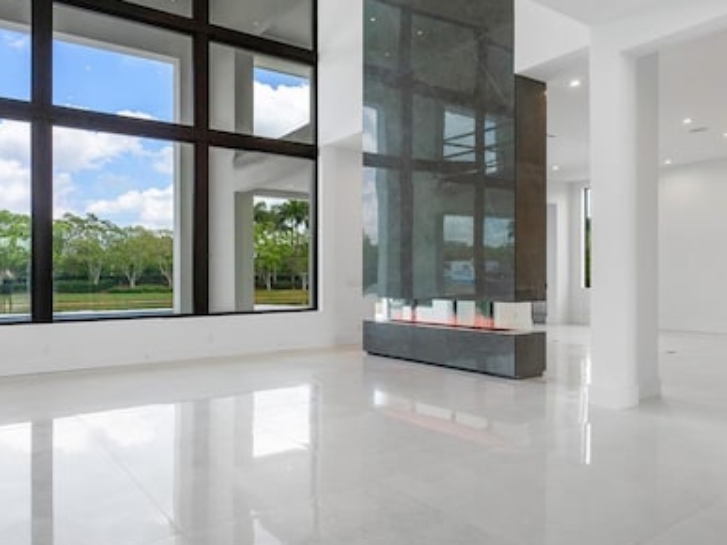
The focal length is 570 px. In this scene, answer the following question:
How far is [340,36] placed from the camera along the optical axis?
30.0ft

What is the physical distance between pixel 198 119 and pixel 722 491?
7271 mm

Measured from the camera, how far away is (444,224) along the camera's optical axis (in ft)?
24.3

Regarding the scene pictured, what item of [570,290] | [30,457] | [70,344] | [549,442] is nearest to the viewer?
[30,457]

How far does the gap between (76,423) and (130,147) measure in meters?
4.62

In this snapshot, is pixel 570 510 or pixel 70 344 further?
pixel 70 344

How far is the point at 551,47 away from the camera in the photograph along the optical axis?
20.3ft

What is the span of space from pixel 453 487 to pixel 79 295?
18.9 ft

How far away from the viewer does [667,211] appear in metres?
13.4

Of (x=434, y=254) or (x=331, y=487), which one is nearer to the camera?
(x=331, y=487)

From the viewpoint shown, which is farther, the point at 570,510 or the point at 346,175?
the point at 346,175

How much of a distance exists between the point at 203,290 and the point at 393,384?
136 inches

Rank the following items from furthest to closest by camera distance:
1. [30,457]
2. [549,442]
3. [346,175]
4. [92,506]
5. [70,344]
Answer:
[346,175] → [70,344] → [549,442] → [30,457] → [92,506]

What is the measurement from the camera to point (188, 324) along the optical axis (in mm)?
7740

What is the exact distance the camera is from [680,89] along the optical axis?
8.13 meters

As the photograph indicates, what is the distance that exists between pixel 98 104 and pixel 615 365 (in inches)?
265

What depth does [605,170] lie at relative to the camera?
5.32 m

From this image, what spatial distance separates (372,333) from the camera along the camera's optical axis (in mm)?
8311

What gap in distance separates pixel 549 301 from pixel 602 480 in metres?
12.3

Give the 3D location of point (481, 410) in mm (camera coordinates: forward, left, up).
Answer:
(4917, -975, -1176)

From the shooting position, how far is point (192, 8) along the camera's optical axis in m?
8.04

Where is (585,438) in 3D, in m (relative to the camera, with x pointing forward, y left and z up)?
(4.11, -1.51, -1.16)

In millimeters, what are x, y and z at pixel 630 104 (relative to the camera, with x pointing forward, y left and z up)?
(5280, -2259, 1439)
